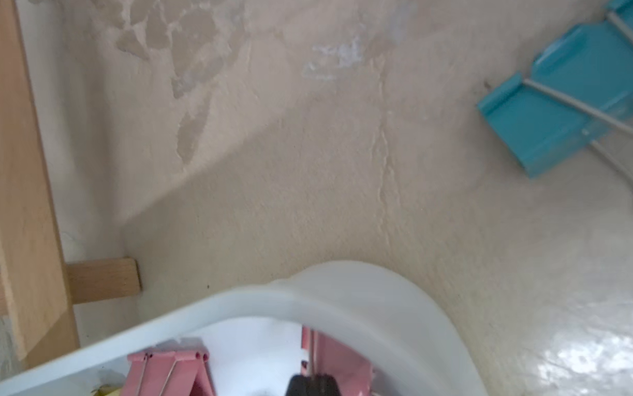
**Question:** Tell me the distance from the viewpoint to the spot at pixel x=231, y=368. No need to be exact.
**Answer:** 17cm

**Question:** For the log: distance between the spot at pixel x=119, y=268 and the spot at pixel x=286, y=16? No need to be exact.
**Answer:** 15cm

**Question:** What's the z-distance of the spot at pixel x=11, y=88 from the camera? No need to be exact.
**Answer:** 14cm

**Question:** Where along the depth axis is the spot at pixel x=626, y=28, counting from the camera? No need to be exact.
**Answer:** 9cm

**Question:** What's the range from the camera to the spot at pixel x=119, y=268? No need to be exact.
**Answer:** 18cm

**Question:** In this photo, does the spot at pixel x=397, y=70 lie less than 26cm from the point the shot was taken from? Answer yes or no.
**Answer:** Yes

